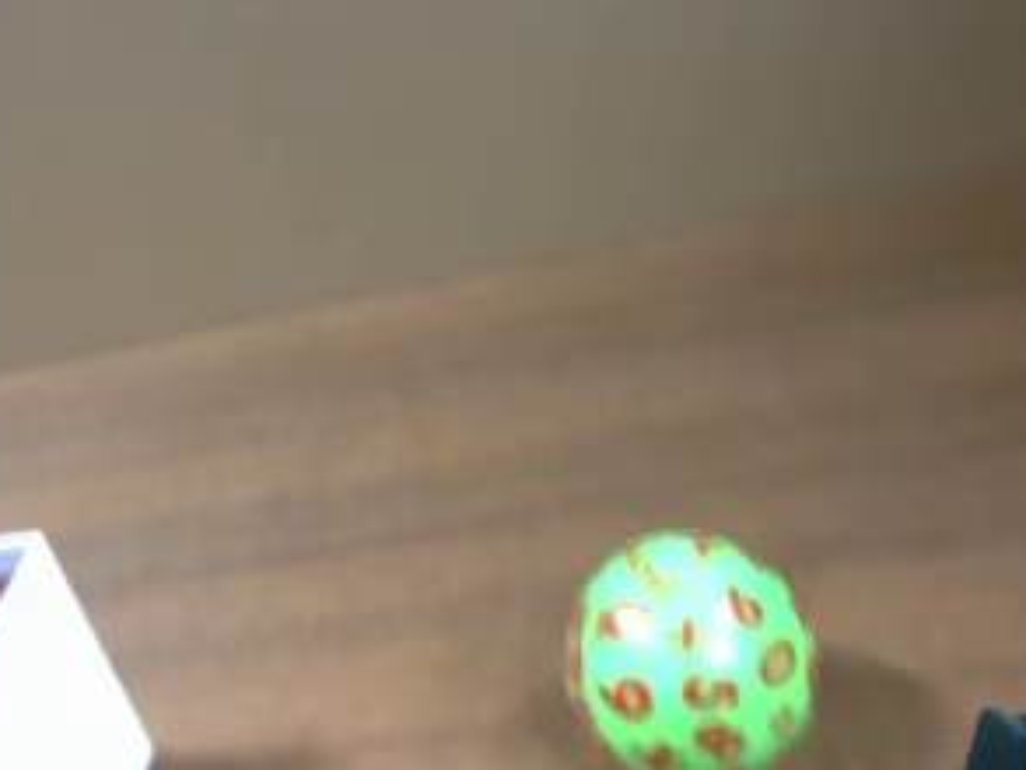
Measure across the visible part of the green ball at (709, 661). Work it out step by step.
Actual size: about 6.2 cm
Endpoints: (569, 661), (814, 661)
Apparent size = 814 - 569 = 245 px
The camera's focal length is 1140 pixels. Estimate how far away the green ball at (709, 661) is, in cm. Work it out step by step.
Distance = focal length * actual size / apparent size = 1140 * 6.2 / 245 = 28.8 cm
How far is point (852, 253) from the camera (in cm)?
56.1
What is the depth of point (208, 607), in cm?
43.1
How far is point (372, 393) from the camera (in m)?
0.549
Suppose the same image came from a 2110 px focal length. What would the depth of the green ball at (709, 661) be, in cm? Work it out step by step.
Distance = focal length * actual size / apparent size = 2110 * 6.2 / 245 = 53.4 cm
